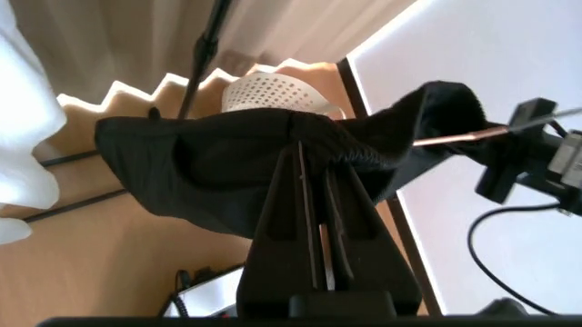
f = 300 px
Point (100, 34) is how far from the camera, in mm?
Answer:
791 mm
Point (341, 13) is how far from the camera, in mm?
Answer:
1110 mm
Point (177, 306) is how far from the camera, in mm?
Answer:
788 mm
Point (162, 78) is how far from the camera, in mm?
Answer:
1136 mm
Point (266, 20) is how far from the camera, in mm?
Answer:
1018 mm
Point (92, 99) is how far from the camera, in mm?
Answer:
1005 mm
